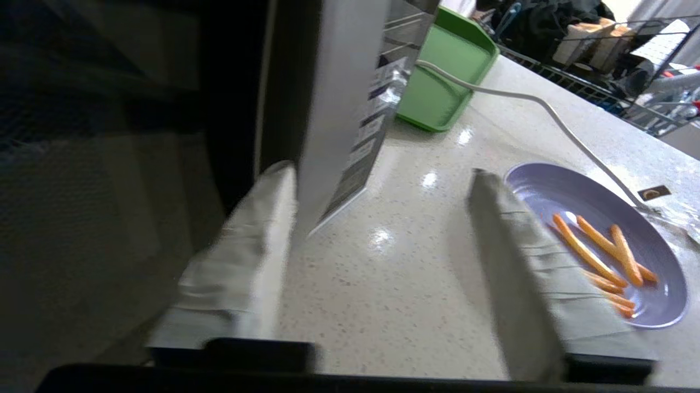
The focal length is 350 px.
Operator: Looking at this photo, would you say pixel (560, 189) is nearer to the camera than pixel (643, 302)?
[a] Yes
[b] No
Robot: b
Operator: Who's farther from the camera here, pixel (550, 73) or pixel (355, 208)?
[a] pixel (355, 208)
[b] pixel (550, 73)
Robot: b
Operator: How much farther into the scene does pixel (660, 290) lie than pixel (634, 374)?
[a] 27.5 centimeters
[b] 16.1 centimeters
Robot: a
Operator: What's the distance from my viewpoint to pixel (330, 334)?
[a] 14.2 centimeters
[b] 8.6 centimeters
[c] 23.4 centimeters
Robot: c
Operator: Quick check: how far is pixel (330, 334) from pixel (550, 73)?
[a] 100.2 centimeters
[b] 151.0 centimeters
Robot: a
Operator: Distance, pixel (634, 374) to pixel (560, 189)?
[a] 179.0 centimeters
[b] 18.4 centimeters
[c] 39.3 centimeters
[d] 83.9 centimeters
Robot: c
